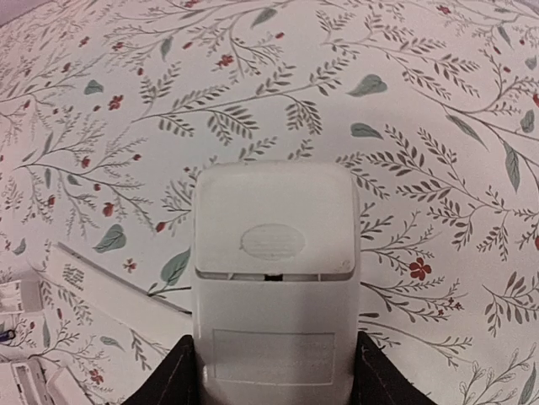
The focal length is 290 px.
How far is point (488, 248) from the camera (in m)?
0.155
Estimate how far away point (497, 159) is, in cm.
16.7
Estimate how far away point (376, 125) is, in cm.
18.6
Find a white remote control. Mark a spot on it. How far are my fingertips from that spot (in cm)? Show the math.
Where the fingertips would meet: at (274, 348), depth ≈ 9.3 cm
White remote control: at (274, 271), depth ≈ 8.2 cm
Forward = object depth - fingertip depth = 8.2 - 9.3 = -1.1 cm
Right of the fingertips ≈ 0.0 cm
Down from the fingertips ≈ -3.2 cm
Straight-line distance = √(forward² + right² + down²) = √((-1.1)² + 0.0² + (-3.2)²) = 3.4 cm
